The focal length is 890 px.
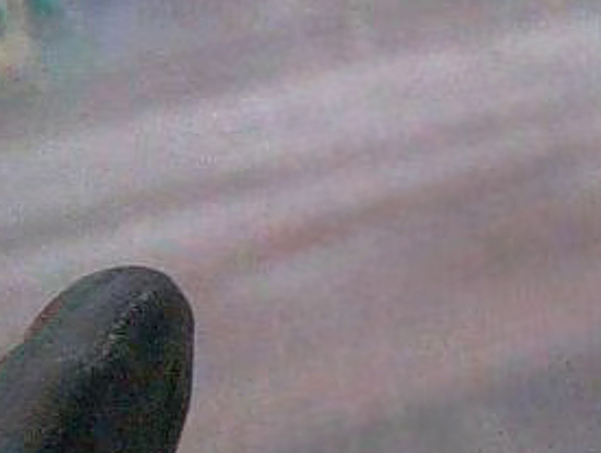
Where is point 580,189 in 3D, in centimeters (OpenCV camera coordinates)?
(8.0, -1.1, 24.6)

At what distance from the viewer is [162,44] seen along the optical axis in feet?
1.277

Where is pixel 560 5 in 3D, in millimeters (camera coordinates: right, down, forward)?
(119, -101, 400)

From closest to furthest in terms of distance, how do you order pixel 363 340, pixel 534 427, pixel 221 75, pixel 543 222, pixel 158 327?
pixel 158 327 < pixel 534 427 < pixel 363 340 < pixel 543 222 < pixel 221 75

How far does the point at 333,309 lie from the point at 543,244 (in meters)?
0.059

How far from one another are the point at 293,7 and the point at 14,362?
361mm

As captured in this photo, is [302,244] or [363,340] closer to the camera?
[363,340]

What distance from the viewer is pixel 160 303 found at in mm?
95

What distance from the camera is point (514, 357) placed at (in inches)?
7.27

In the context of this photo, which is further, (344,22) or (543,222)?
(344,22)

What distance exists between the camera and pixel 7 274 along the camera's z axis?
0.238m

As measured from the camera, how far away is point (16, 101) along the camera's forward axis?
0.343 m

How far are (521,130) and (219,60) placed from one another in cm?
13.5

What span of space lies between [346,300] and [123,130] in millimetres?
135

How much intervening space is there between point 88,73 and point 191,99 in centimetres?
5.4

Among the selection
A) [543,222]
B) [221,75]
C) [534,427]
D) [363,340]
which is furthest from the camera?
[221,75]

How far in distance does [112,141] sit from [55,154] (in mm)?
18

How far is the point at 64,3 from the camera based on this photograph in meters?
0.448

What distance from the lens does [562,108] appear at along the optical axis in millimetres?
298

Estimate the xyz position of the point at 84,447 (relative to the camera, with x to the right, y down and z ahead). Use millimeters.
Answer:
(-17, 18, 74)

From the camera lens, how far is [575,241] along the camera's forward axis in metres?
0.223

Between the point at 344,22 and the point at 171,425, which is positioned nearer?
the point at 171,425

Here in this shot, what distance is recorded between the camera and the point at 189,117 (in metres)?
0.318
